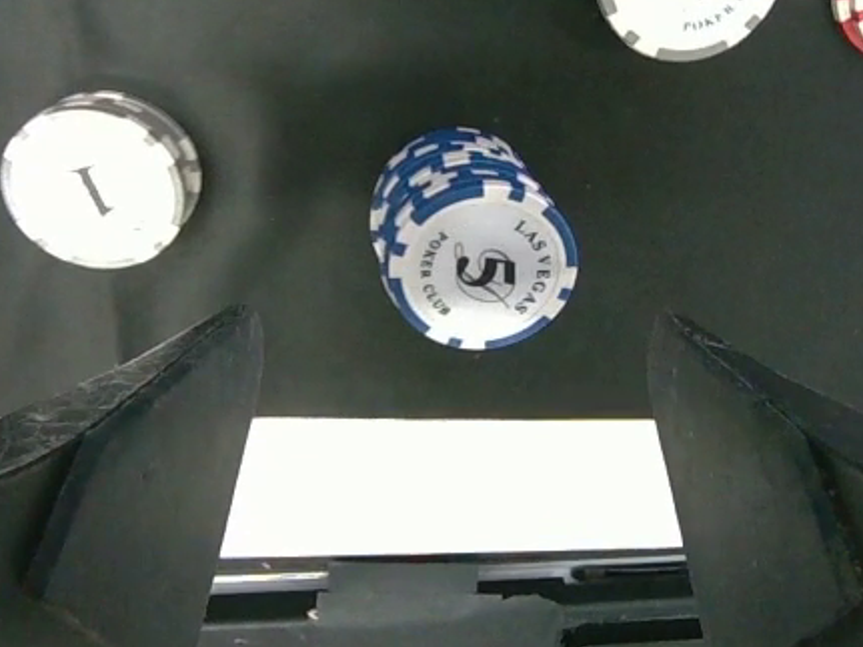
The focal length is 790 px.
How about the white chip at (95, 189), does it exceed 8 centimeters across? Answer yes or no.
No
